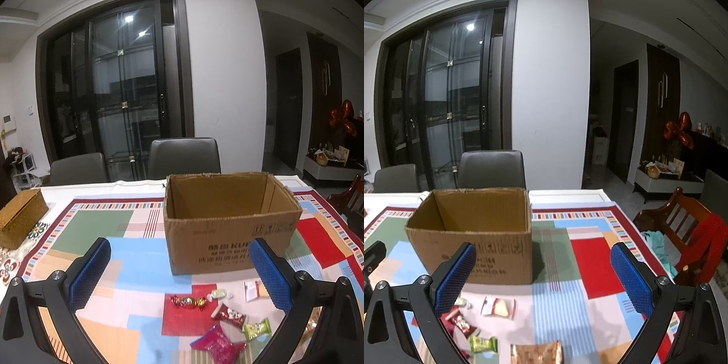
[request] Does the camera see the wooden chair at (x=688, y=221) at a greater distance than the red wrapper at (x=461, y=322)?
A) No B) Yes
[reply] B
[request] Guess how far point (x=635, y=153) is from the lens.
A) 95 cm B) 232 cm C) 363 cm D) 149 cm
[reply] B
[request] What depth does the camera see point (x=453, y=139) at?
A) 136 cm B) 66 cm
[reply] A
